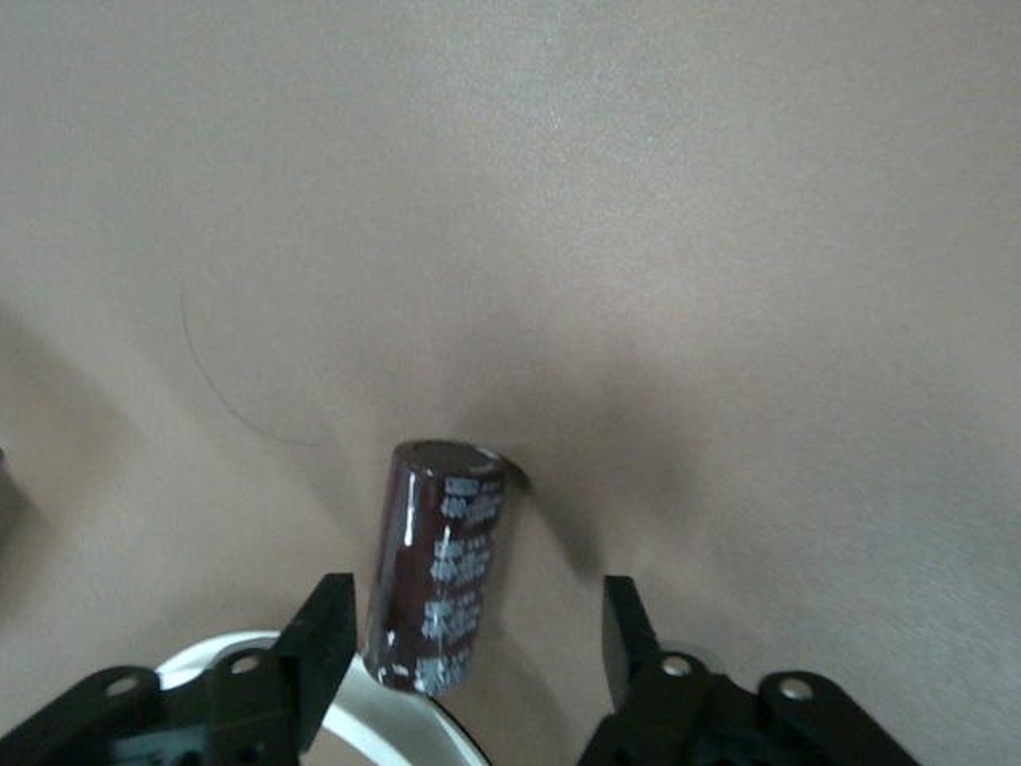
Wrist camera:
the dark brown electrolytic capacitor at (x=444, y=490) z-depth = 14.6 cm
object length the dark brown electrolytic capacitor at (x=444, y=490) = 6.4 cm
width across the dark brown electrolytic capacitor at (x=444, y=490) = 2.7 cm
